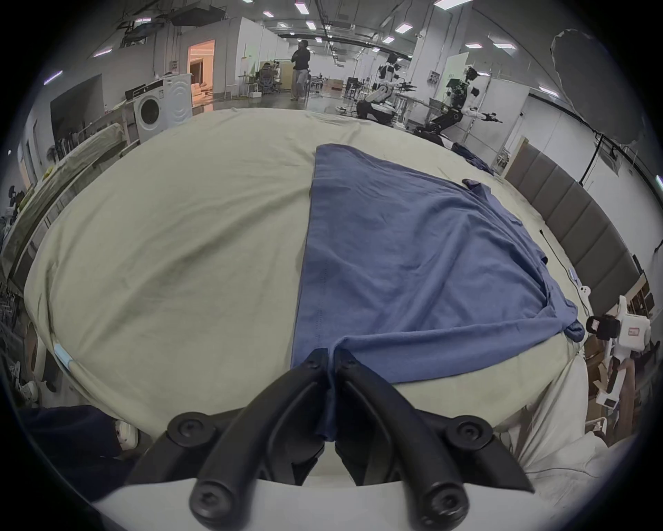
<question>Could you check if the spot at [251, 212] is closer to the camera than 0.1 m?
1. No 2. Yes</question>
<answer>1. No</answer>
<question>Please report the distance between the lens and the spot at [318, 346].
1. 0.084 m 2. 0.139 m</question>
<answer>2. 0.139 m</answer>
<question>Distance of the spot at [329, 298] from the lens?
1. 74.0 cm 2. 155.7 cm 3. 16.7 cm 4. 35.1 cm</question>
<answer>3. 16.7 cm</answer>
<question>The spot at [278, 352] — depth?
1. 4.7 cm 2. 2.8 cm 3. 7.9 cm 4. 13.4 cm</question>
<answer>4. 13.4 cm</answer>
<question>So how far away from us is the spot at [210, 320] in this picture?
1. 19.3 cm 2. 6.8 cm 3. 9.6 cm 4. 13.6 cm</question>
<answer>4. 13.6 cm</answer>
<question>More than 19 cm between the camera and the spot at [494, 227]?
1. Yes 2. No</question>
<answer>1. Yes</answer>
